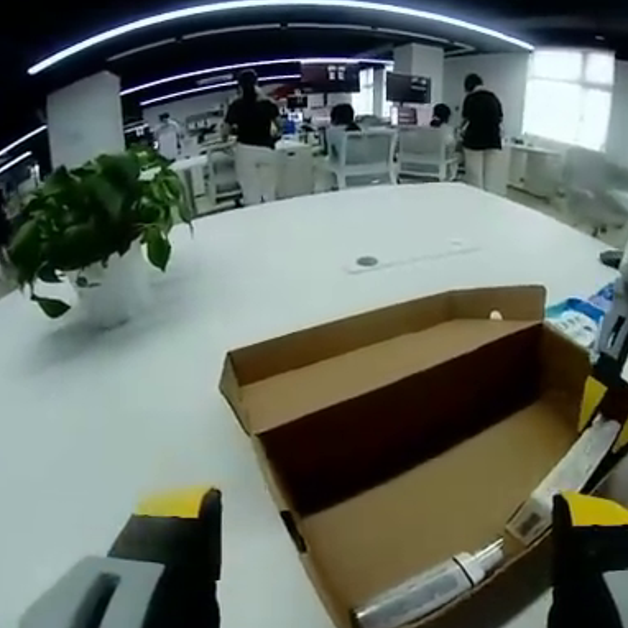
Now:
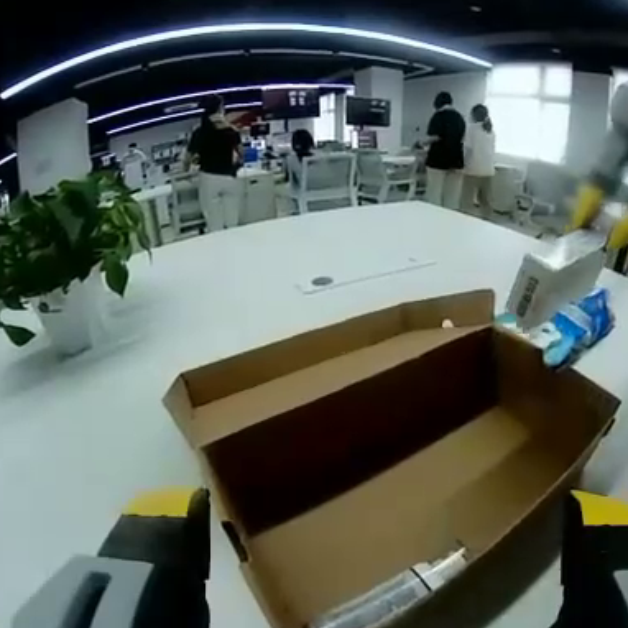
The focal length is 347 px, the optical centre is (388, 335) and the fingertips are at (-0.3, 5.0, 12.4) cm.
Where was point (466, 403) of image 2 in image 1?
[510, 396]
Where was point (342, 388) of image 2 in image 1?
[401, 379]
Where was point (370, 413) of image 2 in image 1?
[422, 403]
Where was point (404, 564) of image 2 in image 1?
[447, 553]
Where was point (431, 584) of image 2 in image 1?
[471, 574]
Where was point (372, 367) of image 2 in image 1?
[428, 358]
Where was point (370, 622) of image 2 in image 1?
[413, 607]
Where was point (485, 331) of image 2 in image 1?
[536, 327]
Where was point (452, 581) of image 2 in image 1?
[490, 572]
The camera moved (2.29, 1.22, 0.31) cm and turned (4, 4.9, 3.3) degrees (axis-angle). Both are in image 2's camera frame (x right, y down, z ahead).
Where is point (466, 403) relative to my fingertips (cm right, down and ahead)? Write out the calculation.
Match in image 1: (510, 396)
Lens distortion: too large to triangulate
Depth ≈ 35.6 cm
Right of the camera ≈ 8.2 cm
Down from the camera ≈ 7.2 cm
Offset = (right, down, depth) − fingertips = (8.2, 7.2, 35.6) − (-0.3, 5.0, 12.4) = (8.5, 2.2, 23.2) cm
Between the fingers? no
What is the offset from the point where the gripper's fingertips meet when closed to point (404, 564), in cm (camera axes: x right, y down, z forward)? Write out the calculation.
Match in image 1: (447, 553)
Lens distortion: too large to triangulate
Depth ≈ 21.4 cm
Right of the camera ≈ 1.2 cm
Down from the camera ≈ 16.8 cm
Offset = (right, down, depth) − fingertips = (1.2, 16.8, 21.4) − (-0.3, 5.0, 12.4) = (1.5, 11.8, 9.0) cm
Between the fingers? no
